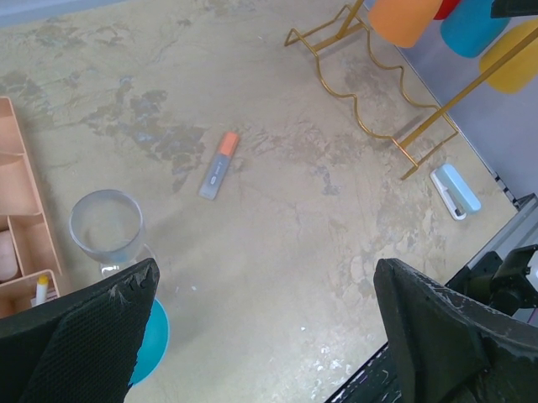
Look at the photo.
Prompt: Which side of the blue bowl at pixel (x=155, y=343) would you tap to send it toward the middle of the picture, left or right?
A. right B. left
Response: B.

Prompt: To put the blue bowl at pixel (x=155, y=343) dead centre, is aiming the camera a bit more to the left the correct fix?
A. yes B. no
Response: A.

